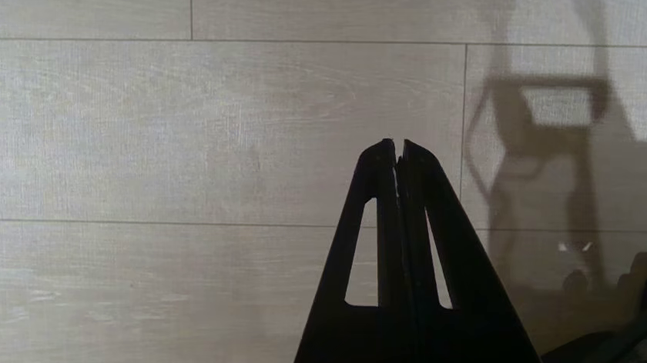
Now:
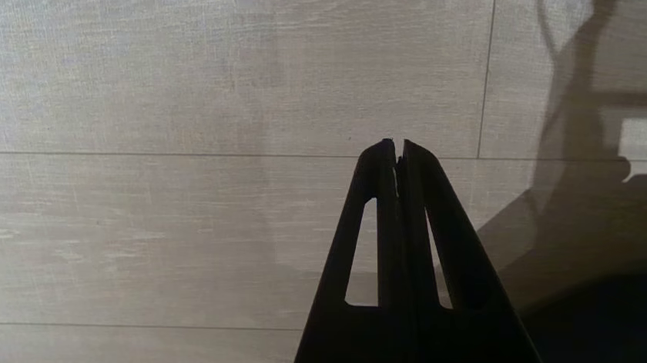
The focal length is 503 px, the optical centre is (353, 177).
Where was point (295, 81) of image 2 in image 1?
[309, 163]
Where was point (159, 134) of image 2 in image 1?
[194, 206]
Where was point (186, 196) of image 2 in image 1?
[211, 261]
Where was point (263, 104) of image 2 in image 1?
[282, 181]
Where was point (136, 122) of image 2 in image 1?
[177, 196]
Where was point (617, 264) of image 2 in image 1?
[590, 328]
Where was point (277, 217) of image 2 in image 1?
[288, 280]
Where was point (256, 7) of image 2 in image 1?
[281, 106]
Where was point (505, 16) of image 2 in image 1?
[472, 114]
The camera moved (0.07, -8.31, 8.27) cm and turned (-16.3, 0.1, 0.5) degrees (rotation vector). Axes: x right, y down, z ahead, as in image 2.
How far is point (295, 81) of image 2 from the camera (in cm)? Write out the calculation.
In image 1: (309, 163)
Lens distortion: small
With the camera's turn undone = (309, 163) rotated by (16.3, -0.1, -0.5) degrees = (305, 15)
Disparity in y = 15 - 81 = -66 px
Pixels from centre = 15 - 177 = -162 px
Depth = (focal length * move down - pixels from centre * move ahead) / disparity = (503 * (-8.31) - (-162) * 8.27) / (-66) = (-4179.93 - (-1339.74)) / (-66) = -2840.19 / (-66) = 43.0 cm
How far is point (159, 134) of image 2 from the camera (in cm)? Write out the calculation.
In image 1: (194, 206)
Lens distortion: small
With the camera's turn undone = (194, 206) rotated by (16.3, -0.1, -0.5) degrees = (189, 62)
Disparity in y = 62 - 134 = -72 px
Pixels from centre = 62 - 177 = -115 px
Depth = (focal length * move down - pixels from centre * move ahead) / disparity = (503 * (-8.31) - (-115) * 8.27) / (-72) = (-4179.93 - (-951.05)) / (-72) = -3228.88 / (-72) = 44.8 cm
